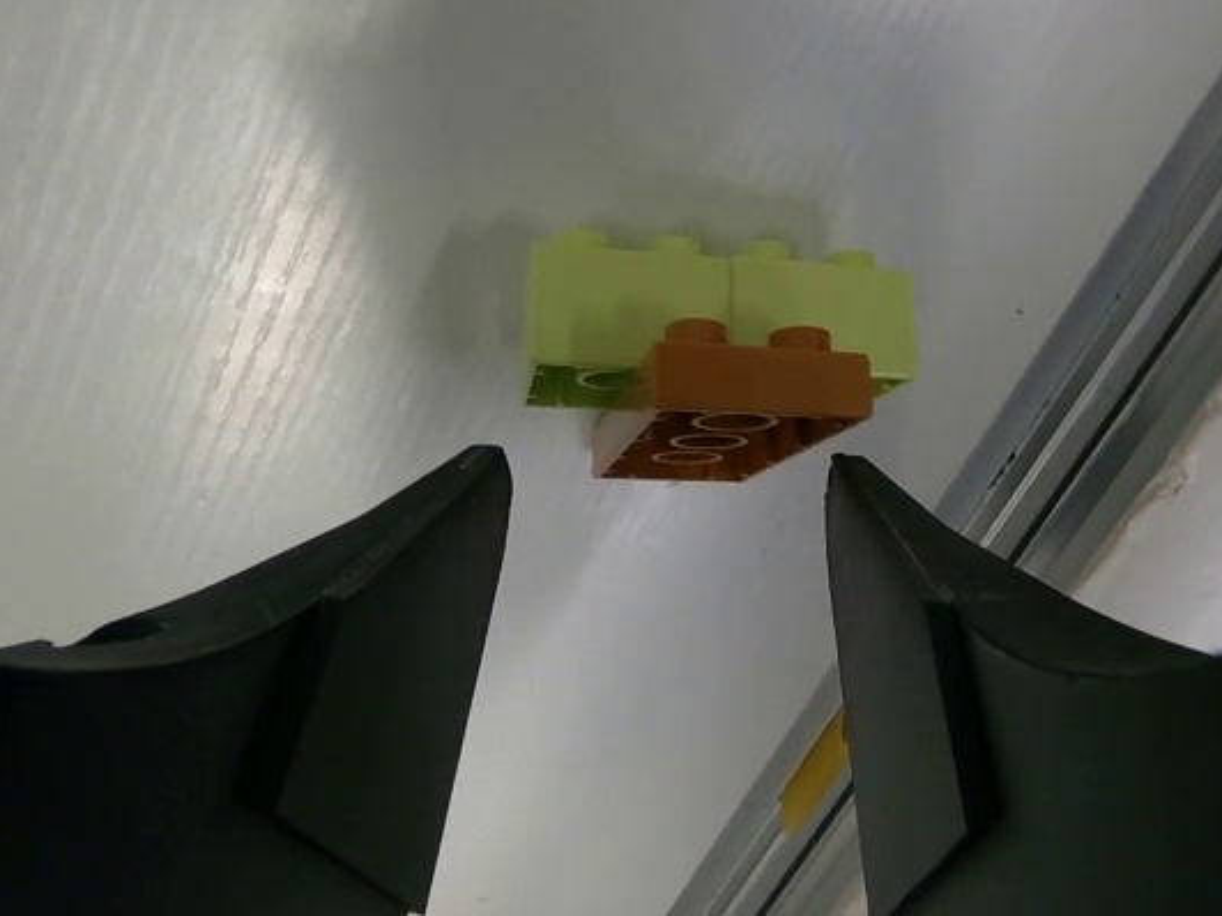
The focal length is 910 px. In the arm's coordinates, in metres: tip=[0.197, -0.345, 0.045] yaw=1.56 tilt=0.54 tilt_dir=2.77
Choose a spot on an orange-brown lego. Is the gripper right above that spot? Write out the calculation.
Orange-brown lego: pixel (716, 410)
Going straight down, the gripper lands at: (651, 461)
Offset right in the picture ~ 0.005 m
Offset up in the picture ~ 0.021 m
Picture right, in the arm's axes = (cos(yaw), sin(yaw)) = (cos(1.56), sin(1.56)) = (0.011, 1.000)
Picture up, in the arm's axes = (-sin(yaw), cos(yaw)) = (-1.000, 0.011)
Move = offset right * picture right + offset up * picture up = 0.005 * (0.011, 1.000) + 0.021 * (-1.000, 0.011) = (-0.021, 0.005) m
New position = tip + move = (0.197, -0.345) + (-0.021, 0.005) = (0.176, -0.340) m
Length of the move = sqrt((-0.021)**2 + 0.005**2) = 0.022 m
Lined up (within 0.02 m)? 0.022 >= 0.02, so no
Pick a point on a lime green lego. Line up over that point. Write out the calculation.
Lime green lego: pixel (843, 293)
Going straight down, the gripper lands at: (651, 461)
Offset right in the picture ~ 0.032 m
Offset up in the picture ~ 0.028 m
Picture right, in the arm's axes = (cos(yaw), sin(yaw)) = (cos(1.56), sin(1.56)) = (0.011, 1.000)
Picture up, in the arm's axes = (-sin(yaw), cos(yaw)) = (-1.000, 0.011)
Move = offset right * picture right + offset up * picture up = 0.032 * (0.011, 1.000) + 0.028 * (-1.000, 0.011) = (-0.028, 0.032) m
New position = tip + move = (0.197, -0.345) + (-0.028, 0.032) = (0.169, -0.313) m
Length of the move = sqrt((-0.028)**2 + 0.032**2) = 0.043 m
Lined up to begin with (within 0.02 m)? 0.043 >= 0.02, so no
